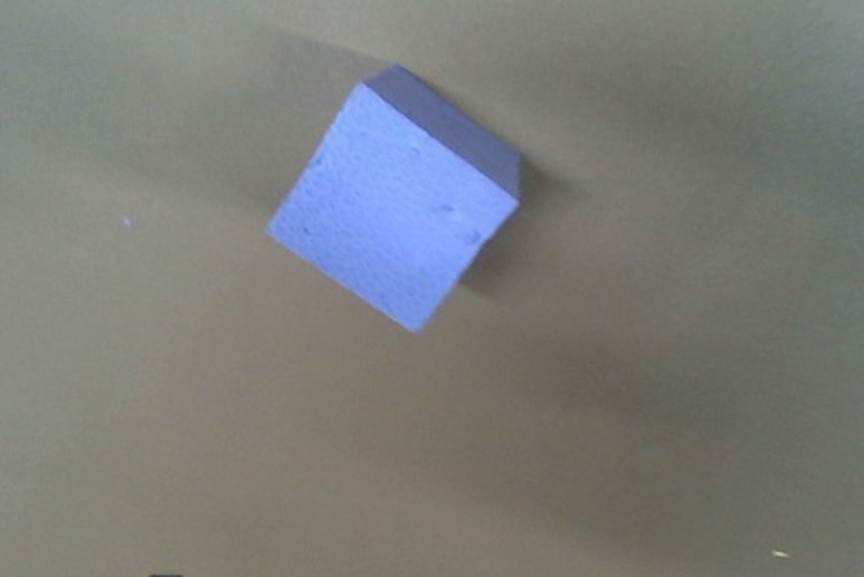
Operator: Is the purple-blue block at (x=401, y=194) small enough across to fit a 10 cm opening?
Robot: Yep.
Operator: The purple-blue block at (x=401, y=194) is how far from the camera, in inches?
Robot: Around 9.2 in.
